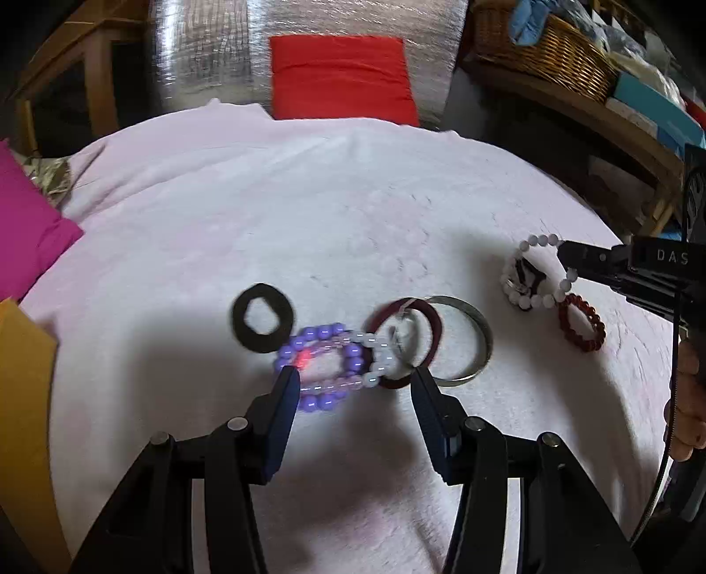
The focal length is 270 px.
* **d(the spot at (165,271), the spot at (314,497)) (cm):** 19
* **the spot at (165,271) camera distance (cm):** 18
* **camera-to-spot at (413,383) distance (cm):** 11
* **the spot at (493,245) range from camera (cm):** 22
